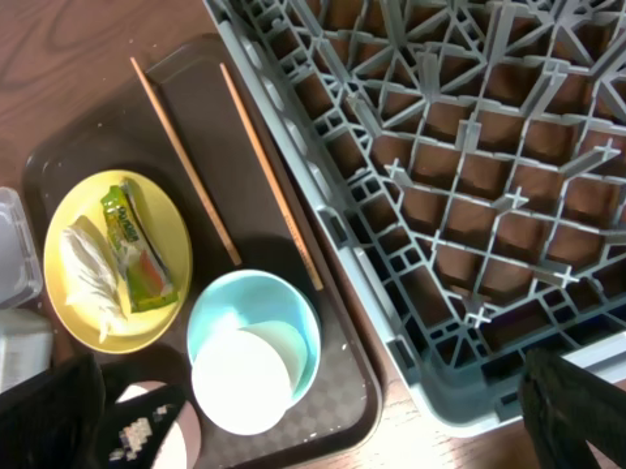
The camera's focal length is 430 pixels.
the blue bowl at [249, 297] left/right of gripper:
left
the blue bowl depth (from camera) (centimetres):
36.0
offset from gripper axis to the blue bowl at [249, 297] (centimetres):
left by 4.6; down by 12.8
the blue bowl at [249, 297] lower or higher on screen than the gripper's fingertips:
higher
